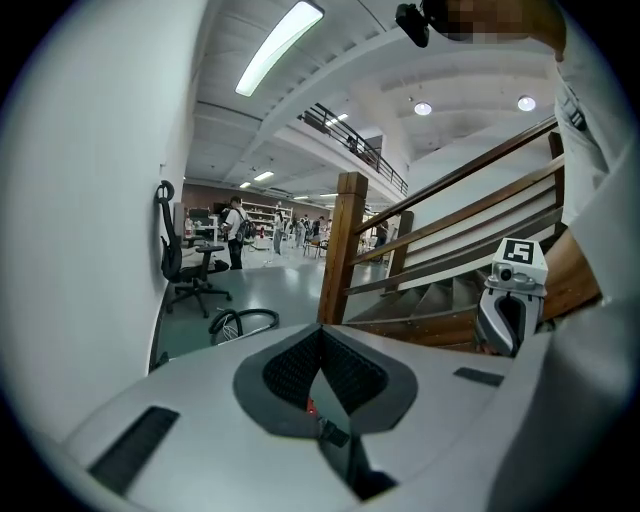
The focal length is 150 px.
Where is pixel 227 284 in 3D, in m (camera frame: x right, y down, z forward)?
(-1.259, 0.443, 1.867)

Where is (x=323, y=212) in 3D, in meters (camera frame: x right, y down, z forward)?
(0.192, -1.775, 6.559)

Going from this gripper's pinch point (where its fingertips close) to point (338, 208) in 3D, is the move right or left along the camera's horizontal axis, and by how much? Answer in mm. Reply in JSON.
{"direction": "right", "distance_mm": 121}

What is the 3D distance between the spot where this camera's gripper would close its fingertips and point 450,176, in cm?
85.0

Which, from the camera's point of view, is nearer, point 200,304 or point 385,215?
point 385,215

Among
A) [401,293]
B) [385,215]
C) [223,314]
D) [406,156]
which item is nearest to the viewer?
[385,215]

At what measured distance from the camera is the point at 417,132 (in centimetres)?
467.6

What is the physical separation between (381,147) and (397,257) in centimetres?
520.2

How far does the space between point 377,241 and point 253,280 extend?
4243 mm

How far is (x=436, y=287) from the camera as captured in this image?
1458mm

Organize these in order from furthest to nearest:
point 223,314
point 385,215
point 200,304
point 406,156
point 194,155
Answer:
point 406,156 > point 194,155 > point 200,304 > point 223,314 > point 385,215

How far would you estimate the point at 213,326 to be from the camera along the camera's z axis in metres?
0.867

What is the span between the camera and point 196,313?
1.155m

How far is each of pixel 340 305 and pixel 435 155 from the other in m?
2.349

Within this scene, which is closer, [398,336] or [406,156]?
[398,336]

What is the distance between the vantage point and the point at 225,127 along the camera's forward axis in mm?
2094

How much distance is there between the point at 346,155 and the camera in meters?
3.206

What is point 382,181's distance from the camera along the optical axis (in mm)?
4504

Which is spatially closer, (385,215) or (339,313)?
(385,215)

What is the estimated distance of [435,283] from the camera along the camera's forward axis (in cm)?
154.8

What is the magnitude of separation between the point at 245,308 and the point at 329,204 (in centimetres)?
550.6

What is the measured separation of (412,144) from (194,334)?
363.78 inches

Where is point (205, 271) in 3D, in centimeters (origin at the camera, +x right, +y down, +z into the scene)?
(-97.2, 16.4, 110.9)

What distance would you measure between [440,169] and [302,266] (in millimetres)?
3069

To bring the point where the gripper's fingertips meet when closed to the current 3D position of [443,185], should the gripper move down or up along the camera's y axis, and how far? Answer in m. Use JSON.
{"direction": "up", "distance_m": 0.376}

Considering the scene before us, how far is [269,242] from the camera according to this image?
5.761 m

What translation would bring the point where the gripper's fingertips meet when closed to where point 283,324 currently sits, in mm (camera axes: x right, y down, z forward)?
(-334, 608, 1175)
